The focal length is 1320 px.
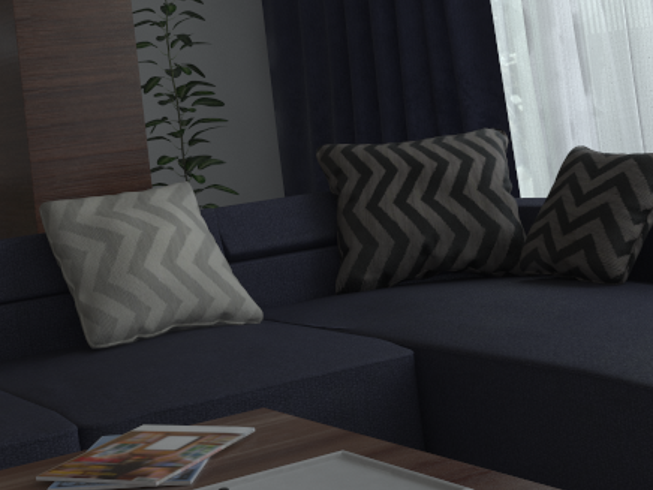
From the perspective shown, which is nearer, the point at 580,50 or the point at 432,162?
the point at 432,162

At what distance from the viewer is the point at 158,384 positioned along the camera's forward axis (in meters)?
2.90

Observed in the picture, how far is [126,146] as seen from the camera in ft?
15.5

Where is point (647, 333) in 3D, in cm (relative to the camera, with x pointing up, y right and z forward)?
(-17, 66, 287)

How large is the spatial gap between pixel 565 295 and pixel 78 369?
1190 mm

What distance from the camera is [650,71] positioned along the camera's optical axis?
441cm

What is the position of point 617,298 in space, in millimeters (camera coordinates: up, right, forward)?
(-119, 682, 3249)

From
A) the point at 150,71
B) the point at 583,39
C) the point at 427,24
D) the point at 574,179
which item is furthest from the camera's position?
the point at 150,71

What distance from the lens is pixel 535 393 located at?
282 centimetres

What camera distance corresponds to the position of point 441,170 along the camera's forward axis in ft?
13.0

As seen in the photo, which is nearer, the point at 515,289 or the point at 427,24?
the point at 515,289

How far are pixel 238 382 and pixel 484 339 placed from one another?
1.84 ft

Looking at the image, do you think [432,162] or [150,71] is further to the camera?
[150,71]

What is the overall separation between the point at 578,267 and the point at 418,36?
6.36 ft

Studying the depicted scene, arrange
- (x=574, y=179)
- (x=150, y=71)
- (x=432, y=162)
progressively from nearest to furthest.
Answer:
(x=574, y=179) < (x=432, y=162) < (x=150, y=71)

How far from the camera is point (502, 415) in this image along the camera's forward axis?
2.92 m

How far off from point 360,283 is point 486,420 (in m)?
1.00

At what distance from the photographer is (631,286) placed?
3440mm

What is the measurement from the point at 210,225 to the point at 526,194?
1.59m

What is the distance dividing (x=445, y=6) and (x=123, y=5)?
1.24 metres

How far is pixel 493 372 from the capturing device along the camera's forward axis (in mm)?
2924

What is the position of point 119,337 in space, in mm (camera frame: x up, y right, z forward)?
(-232, -521, 3352)

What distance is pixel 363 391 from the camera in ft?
9.87
